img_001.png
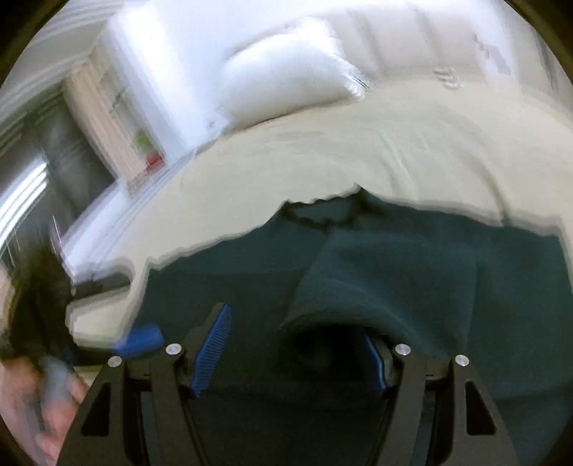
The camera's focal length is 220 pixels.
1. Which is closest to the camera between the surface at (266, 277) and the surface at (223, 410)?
The surface at (223, 410).
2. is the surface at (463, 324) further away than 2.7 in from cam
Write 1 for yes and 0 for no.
1
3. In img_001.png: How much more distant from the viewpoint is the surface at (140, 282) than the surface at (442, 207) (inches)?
5.1 in.
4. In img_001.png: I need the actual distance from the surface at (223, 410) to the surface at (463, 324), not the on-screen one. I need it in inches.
6.0 in.
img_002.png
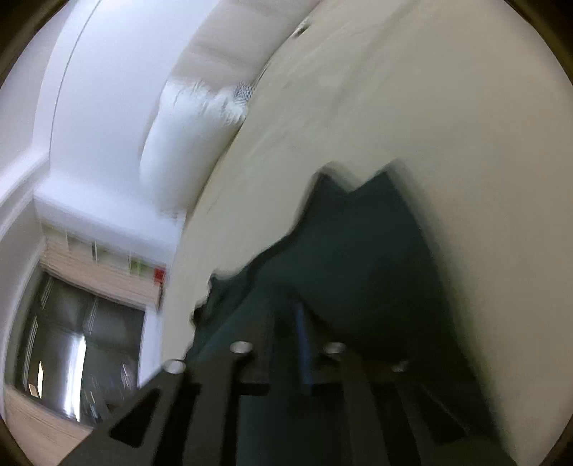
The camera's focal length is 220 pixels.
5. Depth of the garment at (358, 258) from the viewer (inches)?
4.4 in.
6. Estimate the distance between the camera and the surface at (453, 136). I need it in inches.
2.9 in.
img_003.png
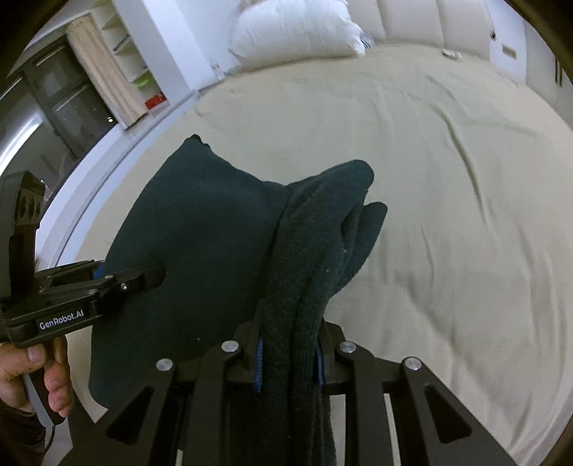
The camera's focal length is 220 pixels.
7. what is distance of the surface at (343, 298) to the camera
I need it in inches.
6.9 in.
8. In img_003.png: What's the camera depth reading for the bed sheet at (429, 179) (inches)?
8.5 in.
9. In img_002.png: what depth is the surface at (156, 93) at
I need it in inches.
43.4 in.
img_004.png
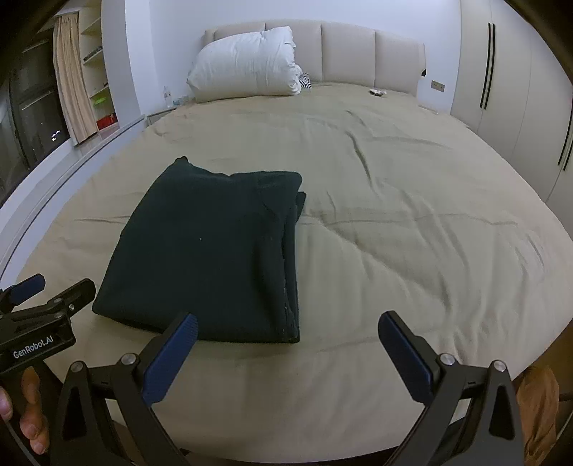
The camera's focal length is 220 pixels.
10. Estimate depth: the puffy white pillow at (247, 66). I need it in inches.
33.2 in.
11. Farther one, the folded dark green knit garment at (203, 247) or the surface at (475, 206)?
The surface at (475, 206).
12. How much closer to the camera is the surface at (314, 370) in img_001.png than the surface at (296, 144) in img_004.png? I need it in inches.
14.8 in.
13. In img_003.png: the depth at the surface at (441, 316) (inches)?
5.5 in.
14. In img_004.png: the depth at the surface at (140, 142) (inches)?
24.3 in.
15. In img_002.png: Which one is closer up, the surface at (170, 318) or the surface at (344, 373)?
The surface at (344, 373).
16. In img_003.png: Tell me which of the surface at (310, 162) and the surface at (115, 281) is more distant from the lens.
The surface at (310, 162).
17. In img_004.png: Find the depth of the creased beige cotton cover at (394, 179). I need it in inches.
15.0 in.
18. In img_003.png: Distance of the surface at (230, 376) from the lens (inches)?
2.7 in.
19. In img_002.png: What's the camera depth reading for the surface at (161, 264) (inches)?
73.8 in.
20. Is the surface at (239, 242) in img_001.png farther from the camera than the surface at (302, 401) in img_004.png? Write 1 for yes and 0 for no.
1
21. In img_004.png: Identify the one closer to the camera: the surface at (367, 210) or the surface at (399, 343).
The surface at (399, 343).
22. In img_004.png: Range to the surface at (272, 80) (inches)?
35.5 in.
